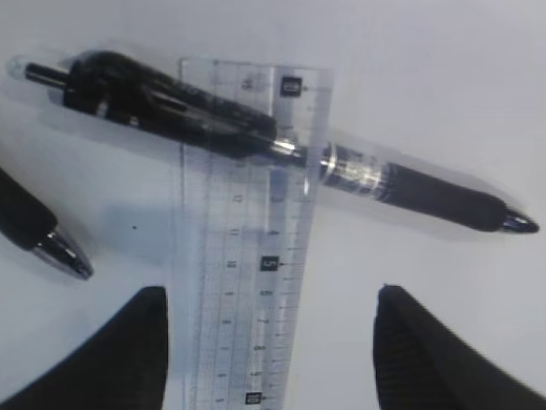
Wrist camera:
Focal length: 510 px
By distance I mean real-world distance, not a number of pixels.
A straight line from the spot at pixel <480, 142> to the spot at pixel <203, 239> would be 0.08 m long.
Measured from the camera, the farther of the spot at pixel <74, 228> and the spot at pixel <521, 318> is the spot at pixel <521, 318>.
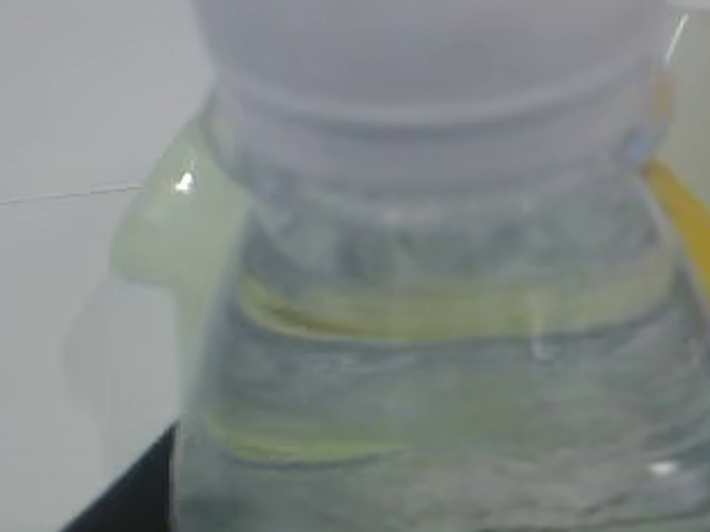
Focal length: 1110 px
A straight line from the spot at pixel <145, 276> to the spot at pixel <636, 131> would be 0.18 m long.
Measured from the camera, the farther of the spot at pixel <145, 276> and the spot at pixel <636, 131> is the spot at pixel <636, 131>.
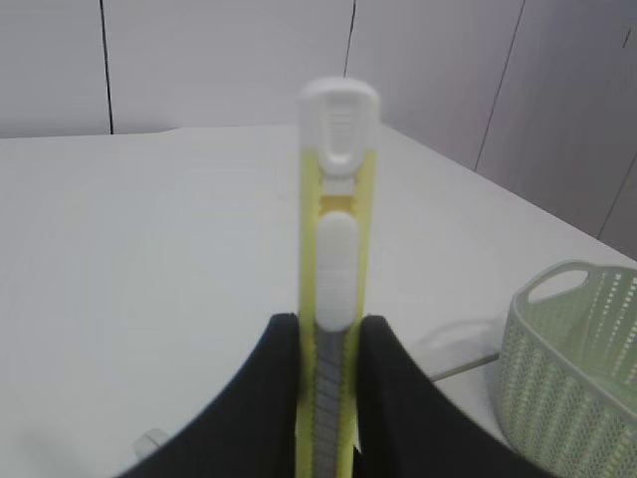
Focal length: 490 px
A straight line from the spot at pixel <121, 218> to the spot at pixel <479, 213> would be 0.43 m long.
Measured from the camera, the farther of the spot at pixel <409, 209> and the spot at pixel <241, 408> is the spot at pixel <409, 209>.
